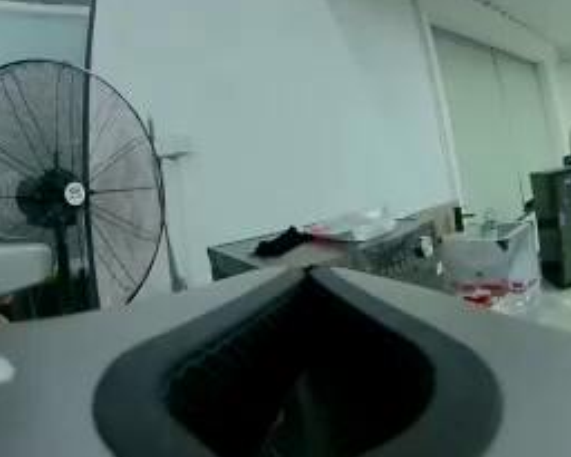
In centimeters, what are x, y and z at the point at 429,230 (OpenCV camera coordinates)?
(45.1, 2.4, 104.1)

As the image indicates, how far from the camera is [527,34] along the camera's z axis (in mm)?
3422

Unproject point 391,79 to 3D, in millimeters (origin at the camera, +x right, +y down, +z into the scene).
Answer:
(712, -966, 2018)

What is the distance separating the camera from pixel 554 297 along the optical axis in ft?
7.97

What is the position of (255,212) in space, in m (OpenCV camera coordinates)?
(-0.136, -0.067, 1.556)

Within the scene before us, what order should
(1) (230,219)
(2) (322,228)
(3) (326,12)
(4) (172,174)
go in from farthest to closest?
(3) (326,12), (1) (230,219), (4) (172,174), (2) (322,228)

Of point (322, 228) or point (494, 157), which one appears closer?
point (322, 228)

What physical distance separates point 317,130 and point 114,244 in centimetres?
109.7

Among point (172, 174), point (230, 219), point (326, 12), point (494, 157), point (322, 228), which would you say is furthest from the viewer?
point (494, 157)

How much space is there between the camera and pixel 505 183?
3.28 meters

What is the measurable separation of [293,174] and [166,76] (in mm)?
750

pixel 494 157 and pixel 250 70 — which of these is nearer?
pixel 250 70

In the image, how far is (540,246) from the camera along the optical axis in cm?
285.0

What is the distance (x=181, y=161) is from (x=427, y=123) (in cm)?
176.0

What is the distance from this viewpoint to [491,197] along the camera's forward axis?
3.10 meters

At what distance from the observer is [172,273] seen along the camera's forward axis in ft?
4.40

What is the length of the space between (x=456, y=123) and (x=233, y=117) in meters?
2.25

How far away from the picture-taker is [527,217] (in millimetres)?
3574

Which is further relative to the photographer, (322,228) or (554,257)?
(554,257)

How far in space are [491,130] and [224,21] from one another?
121.68 inches

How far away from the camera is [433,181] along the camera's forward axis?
2.27 m

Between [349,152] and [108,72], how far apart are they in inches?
50.30

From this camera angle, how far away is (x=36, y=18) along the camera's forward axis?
47.38 inches
